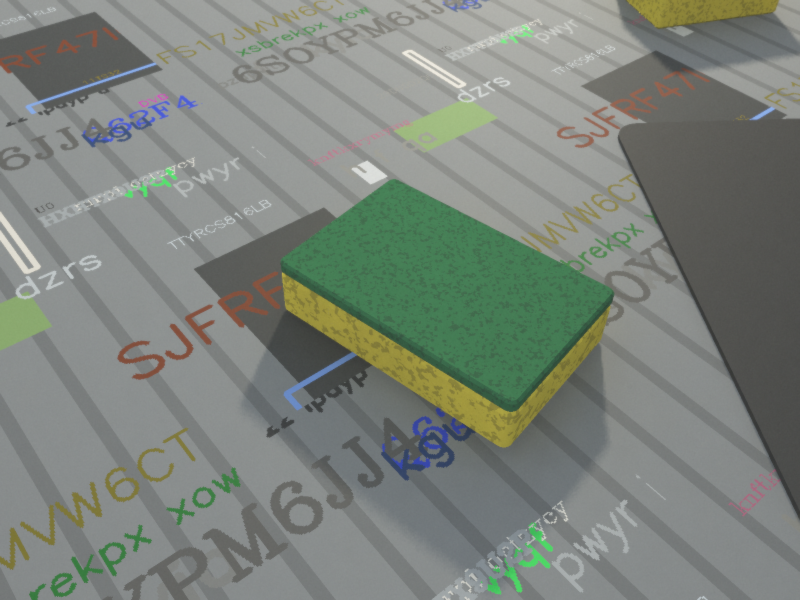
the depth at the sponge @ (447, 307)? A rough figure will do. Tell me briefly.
Estimated at 30cm.

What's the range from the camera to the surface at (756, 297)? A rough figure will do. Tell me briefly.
About 34cm from the camera.

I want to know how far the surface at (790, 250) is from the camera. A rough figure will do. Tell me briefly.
37cm from the camera.

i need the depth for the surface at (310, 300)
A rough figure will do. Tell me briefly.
It's roughly 32cm from the lens.

